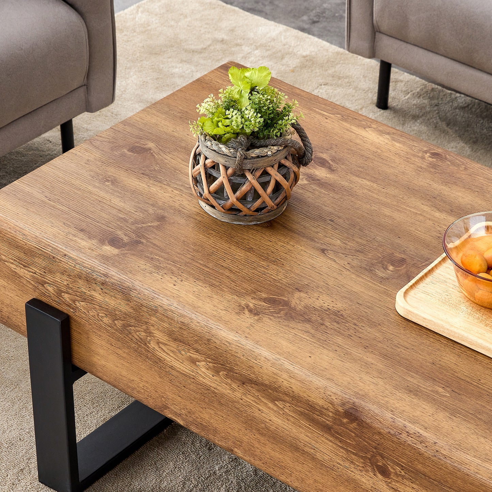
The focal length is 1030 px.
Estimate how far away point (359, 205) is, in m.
1.655
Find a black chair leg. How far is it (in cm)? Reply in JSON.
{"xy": [383, 85], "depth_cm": 280.0}
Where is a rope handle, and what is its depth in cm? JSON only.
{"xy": [283, 141], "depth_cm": 150.5}
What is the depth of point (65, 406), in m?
1.621
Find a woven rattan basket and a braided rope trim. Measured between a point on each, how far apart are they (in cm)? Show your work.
Woven rattan basket: pixel (247, 176), depth ≈ 150.4 cm
Braided rope trim: pixel (234, 151), depth ≈ 148.7 cm
Offset in the image plane ≈ 4.0 cm
Depth offset = 150.4 - 148.7 = 1.7 cm
Distance = √(offset in the image plane² + depth offset²) = √(4.0² + 1.7²) = 4.3 cm
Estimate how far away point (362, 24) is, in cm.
263.8
